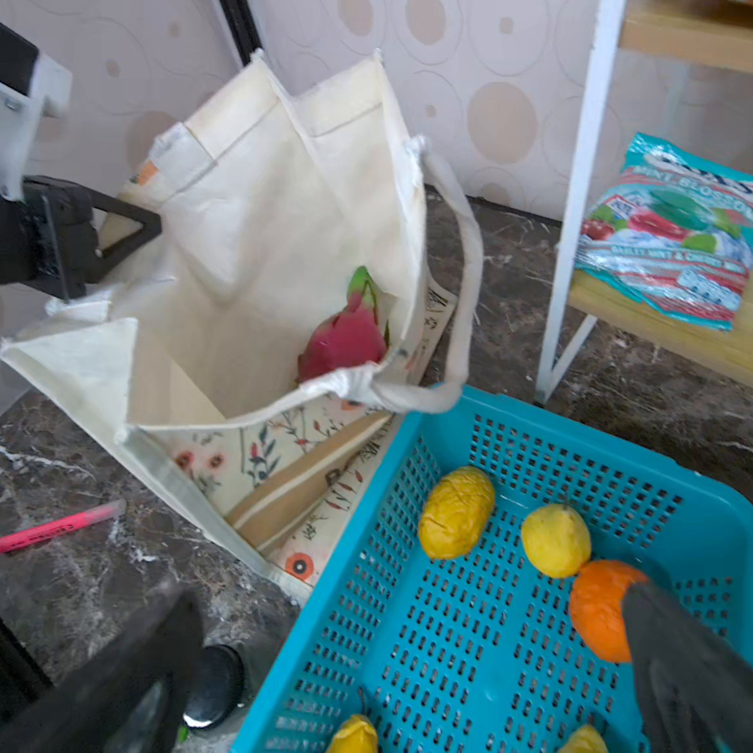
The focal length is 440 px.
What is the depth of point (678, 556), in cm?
34.6
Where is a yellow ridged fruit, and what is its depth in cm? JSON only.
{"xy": [358, 727], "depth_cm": 31.6}
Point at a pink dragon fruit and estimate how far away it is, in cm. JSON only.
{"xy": [350, 338], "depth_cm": 44.3}
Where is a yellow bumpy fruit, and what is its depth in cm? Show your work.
Position in the image: (458, 508)
Endpoints: (426, 501), (484, 526)
Apparent span = sqrt((484 - 426)**2 + (526 - 501)**2) = 63 px
Actual span ~ 5.3 cm
Depth = focal length * actual span / apparent span = 440 * 5.3 / 63 = 37.0 cm
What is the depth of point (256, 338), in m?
0.46
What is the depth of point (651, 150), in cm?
37.9
